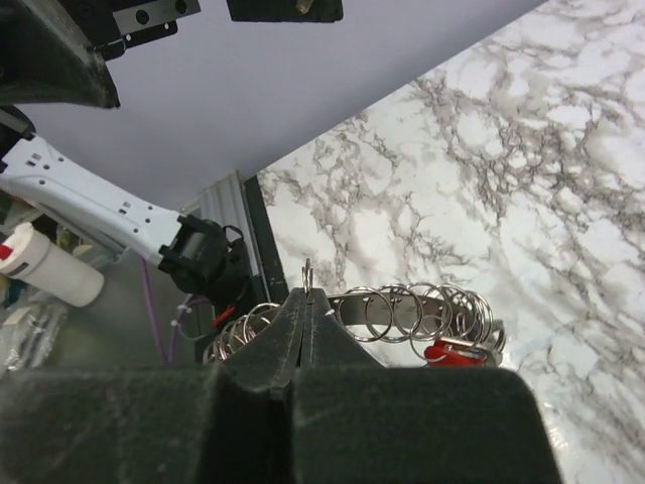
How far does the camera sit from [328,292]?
0.539 meters

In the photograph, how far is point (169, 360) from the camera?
1.920ft

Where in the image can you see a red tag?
(453,356)

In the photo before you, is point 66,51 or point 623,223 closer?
point 66,51

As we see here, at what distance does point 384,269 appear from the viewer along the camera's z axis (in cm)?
52.1

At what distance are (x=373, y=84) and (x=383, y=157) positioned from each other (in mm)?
196

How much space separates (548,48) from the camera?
62.4 centimetres

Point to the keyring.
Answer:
[427, 311]

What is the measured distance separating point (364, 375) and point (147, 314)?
71.6 cm

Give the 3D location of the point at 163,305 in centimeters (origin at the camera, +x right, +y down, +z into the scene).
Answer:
(-27.3, 10.3, 66.6)

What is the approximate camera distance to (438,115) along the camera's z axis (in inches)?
25.32

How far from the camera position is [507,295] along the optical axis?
1.420ft

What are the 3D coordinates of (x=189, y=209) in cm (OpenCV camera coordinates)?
(-27.4, -7.1, 80.2)

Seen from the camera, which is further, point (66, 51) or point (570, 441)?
point (570, 441)

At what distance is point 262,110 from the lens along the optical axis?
0.725m

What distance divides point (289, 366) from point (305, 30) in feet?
2.261

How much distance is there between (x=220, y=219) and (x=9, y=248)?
0.349 metres

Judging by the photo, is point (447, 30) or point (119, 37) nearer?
point (119, 37)

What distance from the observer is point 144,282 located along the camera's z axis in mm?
668
